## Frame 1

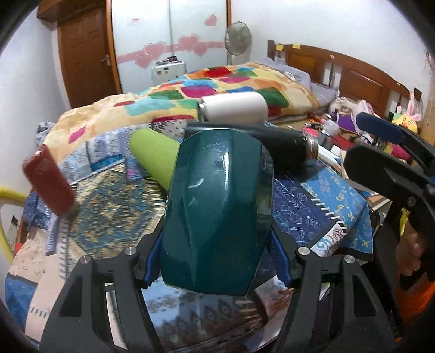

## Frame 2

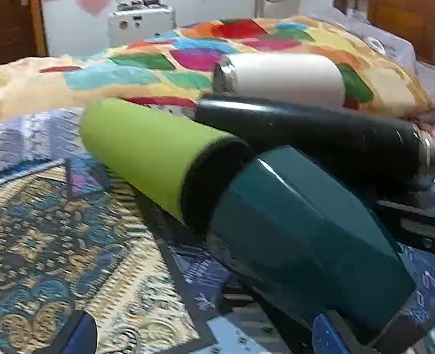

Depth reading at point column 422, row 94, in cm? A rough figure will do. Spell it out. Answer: ninety-one centimetres
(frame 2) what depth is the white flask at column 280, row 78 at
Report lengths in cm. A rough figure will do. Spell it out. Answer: thirty-three centimetres
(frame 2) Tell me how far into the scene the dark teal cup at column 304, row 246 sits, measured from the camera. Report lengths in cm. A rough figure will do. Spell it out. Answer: twelve centimetres
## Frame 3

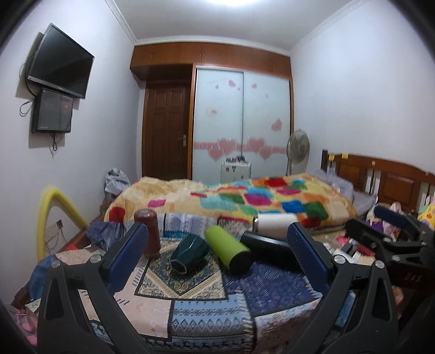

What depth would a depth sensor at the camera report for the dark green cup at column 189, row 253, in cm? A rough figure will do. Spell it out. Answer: thirty-four centimetres
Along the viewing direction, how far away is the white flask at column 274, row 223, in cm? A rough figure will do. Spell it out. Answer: forty-six centimetres
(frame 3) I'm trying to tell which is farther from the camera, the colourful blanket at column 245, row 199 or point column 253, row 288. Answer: the colourful blanket at column 245, row 199
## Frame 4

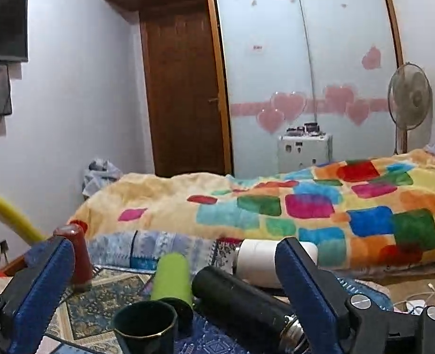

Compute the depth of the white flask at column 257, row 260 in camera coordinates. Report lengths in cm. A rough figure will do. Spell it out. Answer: forty-seven centimetres
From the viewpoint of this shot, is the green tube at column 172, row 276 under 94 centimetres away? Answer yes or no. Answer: yes
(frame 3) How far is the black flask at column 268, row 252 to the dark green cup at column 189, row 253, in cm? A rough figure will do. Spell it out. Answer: nineteen centimetres
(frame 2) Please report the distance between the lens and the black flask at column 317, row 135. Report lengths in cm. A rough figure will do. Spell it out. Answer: twenty-four centimetres
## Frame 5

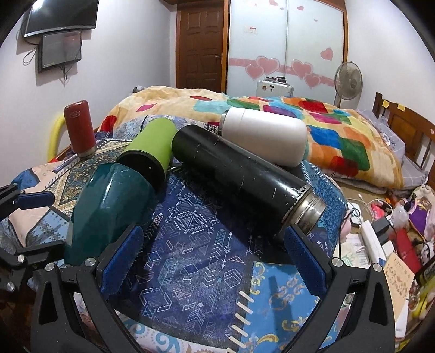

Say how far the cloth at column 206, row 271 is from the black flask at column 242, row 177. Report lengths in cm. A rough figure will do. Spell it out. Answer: nine centimetres
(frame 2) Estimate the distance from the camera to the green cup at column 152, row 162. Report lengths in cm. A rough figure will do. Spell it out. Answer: twenty-one centimetres
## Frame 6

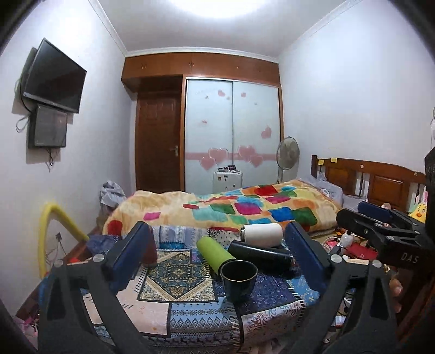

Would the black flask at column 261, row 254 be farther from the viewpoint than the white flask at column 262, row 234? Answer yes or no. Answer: no
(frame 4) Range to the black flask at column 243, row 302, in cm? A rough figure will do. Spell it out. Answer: thirty-seven centimetres
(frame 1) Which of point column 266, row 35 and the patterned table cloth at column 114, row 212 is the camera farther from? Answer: point column 266, row 35
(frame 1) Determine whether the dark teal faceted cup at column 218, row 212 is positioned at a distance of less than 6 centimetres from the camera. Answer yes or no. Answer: no
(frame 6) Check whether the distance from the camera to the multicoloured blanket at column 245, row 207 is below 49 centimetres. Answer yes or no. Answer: no
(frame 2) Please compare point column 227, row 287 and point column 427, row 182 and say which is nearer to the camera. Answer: point column 227, row 287
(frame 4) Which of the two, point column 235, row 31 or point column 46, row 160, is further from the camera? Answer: point column 235, row 31
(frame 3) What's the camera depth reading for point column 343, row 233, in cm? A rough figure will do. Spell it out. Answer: seventy-seven centimetres
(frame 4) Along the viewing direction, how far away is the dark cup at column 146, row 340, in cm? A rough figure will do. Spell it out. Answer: twenty-six centimetres
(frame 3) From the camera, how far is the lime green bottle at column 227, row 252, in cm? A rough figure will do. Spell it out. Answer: thirty-five centimetres
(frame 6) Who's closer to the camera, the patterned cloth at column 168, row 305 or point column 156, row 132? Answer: the patterned cloth at column 168, row 305
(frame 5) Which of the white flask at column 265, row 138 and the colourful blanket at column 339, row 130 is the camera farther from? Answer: the colourful blanket
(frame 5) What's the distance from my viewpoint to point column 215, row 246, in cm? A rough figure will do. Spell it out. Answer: fifteen centimetres
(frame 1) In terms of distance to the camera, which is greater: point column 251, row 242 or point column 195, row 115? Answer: point column 195, row 115
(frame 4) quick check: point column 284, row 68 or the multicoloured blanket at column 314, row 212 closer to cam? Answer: the multicoloured blanket at column 314, row 212
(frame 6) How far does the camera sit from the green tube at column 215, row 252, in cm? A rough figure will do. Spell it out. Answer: forty-two centimetres
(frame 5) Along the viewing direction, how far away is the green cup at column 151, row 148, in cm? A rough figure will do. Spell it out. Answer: nineteen centimetres
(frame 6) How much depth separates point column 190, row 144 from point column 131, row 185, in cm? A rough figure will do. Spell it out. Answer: forty-three centimetres
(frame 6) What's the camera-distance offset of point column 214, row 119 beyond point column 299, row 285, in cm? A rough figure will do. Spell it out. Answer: two hundred two centimetres
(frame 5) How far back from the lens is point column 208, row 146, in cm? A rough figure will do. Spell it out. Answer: nineteen centimetres
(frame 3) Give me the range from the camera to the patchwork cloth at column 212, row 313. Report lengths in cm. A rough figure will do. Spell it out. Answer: twenty-two centimetres
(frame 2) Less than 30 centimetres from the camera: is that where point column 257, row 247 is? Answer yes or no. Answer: yes
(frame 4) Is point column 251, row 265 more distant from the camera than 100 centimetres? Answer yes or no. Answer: no
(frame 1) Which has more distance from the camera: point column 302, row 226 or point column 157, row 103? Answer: point column 157, row 103
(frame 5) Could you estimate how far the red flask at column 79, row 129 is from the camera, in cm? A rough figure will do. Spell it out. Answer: twenty-five centimetres
